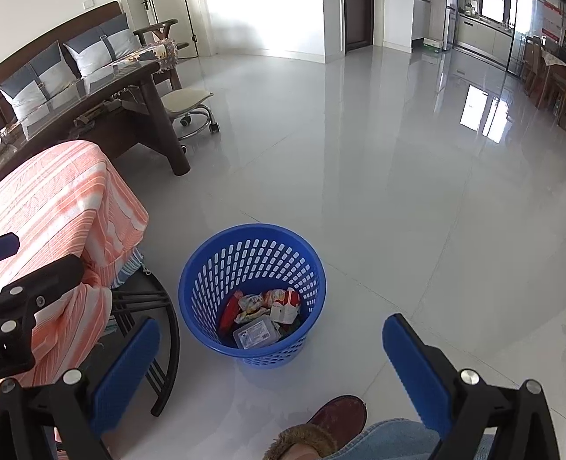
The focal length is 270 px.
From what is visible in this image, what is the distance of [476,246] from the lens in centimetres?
76.2

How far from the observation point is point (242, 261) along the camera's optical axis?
1.924ft

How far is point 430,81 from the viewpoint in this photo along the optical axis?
1821 millimetres

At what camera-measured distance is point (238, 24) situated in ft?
7.018

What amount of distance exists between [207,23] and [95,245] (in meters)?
3.053

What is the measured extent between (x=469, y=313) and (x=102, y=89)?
1.290m

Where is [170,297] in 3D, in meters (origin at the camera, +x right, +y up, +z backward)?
(-0.320, -0.190, -0.704)

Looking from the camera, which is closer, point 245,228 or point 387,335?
point 387,335

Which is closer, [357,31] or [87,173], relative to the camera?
[87,173]

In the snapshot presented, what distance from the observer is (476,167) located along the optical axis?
1041mm

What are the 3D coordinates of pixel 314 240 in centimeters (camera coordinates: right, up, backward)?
(9.4, -3.0, -81.4)

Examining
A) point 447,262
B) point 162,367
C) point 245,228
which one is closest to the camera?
point 245,228

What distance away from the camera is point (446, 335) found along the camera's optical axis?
59.1 centimetres

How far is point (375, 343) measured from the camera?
602 millimetres

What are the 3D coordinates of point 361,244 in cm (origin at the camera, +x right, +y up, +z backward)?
(23.7, -4.3, -79.5)

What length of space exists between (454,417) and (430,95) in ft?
6.995

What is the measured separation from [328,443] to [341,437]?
0.065 meters

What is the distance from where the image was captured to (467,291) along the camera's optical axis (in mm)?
662

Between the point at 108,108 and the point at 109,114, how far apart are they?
5.3 centimetres

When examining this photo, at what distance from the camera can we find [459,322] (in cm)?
60.7

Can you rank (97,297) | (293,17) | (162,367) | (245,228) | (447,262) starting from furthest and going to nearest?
1. (293,17)
2. (447,262)
3. (162,367)
4. (245,228)
5. (97,297)

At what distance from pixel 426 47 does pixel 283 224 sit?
12.398 feet
